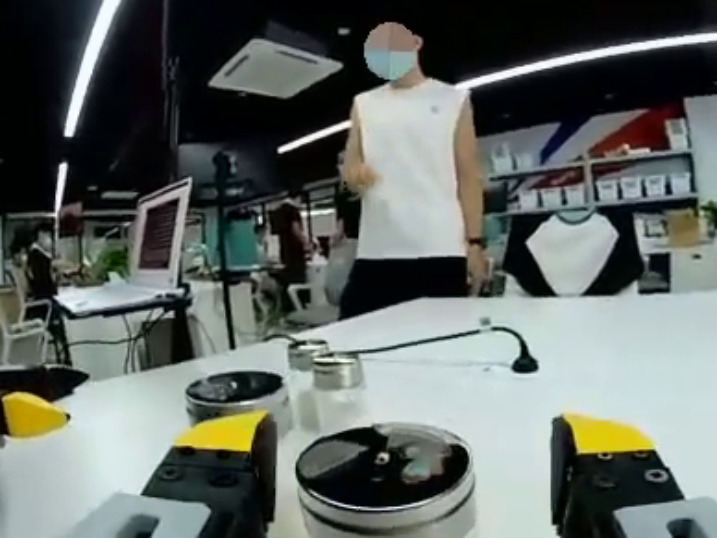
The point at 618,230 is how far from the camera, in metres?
1.03 meters
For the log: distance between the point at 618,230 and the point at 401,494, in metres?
1.25 meters
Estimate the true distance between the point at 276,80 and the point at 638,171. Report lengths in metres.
4.20 meters
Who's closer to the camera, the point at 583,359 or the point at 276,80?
The point at 583,359
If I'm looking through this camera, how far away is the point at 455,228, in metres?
1.31 meters
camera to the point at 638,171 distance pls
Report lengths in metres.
3.71 meters
